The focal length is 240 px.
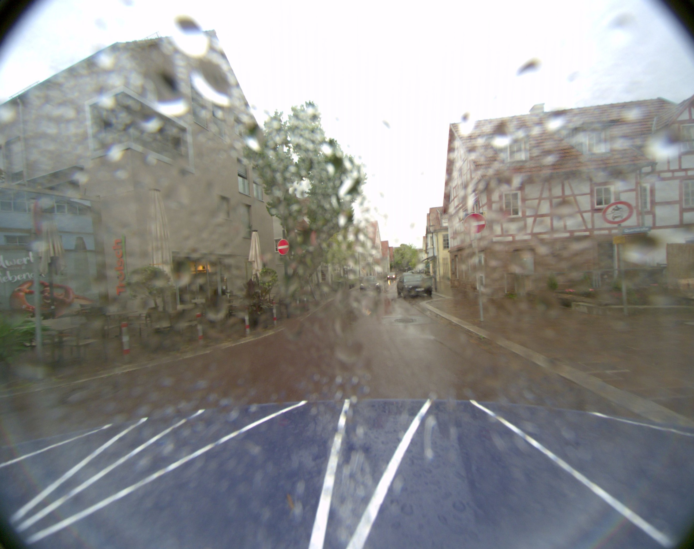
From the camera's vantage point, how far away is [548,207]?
11.3 m

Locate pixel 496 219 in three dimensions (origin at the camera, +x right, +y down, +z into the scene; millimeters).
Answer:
(7036, -2747, 11582)

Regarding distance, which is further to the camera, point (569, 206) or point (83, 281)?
point (569, 206)

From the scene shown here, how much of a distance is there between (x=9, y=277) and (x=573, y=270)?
2270cm

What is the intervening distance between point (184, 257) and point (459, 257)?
663 inches

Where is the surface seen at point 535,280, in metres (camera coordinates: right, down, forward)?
(8.92, 0.16, 11.64)

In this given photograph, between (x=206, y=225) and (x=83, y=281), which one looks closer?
(x=83, y=281)

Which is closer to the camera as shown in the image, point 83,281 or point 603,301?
point 603,301

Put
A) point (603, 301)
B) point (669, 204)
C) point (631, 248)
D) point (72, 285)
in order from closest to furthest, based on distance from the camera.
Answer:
point (603, 301), point (72, 285), point (631, 248), point (669, 204)

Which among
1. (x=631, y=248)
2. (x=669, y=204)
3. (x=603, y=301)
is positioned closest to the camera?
(x=603, y=301)

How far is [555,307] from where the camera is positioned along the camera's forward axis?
28.2 feet

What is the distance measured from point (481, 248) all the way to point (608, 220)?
21.4 ft

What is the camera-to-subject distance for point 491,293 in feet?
38.4

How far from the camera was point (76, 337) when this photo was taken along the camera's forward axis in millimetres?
5386

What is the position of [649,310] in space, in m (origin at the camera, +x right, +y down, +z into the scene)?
(7.63, 0.83, 6.17)

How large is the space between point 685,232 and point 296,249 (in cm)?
1959

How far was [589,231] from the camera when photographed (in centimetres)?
1118

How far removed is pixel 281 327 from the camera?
8375 mm

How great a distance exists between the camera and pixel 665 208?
11.9 metres

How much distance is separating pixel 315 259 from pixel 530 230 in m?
11.2

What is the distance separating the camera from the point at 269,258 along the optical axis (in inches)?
730

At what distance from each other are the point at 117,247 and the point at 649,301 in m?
18.7

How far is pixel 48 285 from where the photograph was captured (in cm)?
813
